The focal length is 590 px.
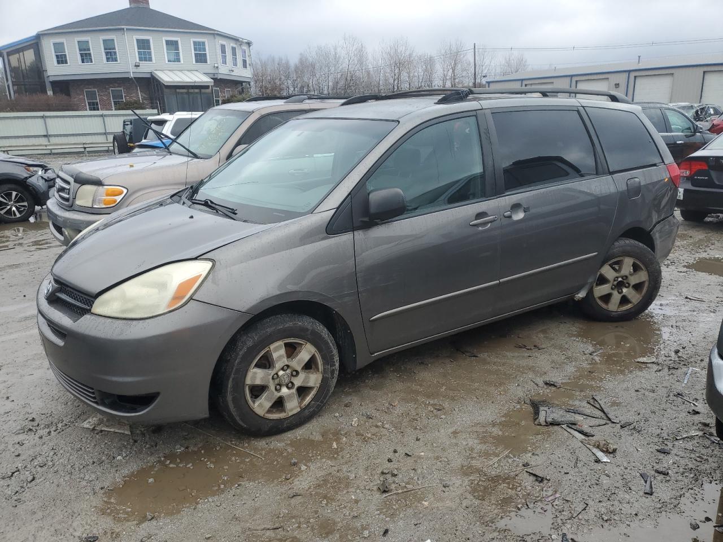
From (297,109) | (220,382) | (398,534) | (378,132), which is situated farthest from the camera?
(297,109)

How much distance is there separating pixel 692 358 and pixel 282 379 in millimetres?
3112

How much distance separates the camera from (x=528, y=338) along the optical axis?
4797 millimetres

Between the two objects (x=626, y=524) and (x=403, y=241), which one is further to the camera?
(x=403, y=241)

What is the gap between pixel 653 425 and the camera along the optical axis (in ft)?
11.4

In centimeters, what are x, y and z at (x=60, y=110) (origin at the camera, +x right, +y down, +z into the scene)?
(-1987, -1061, 3888)

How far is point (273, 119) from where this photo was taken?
758 centimetres

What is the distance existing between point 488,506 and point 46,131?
3069 centimetres

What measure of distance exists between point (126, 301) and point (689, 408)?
3378 mm

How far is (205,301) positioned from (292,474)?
3.33 ft

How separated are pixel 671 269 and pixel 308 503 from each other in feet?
18.7

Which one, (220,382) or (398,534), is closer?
(398,534)

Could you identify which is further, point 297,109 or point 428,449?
point 297,109

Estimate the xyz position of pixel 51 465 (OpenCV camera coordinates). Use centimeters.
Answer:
(-167, 105, 317)

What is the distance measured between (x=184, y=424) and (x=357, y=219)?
1.62 meters

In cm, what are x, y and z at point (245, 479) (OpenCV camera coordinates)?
(-60, 108, 305)

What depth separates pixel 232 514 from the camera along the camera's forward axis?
2791 millimetres

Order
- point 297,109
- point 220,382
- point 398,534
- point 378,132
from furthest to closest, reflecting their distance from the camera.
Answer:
point 297,109
point 378,132
point 220,382
point 398,534

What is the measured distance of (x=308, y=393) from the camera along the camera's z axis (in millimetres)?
3475

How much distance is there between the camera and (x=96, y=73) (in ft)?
144

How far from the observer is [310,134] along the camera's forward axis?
4391 mm

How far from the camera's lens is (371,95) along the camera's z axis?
4.97 meters

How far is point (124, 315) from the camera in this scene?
116 inches
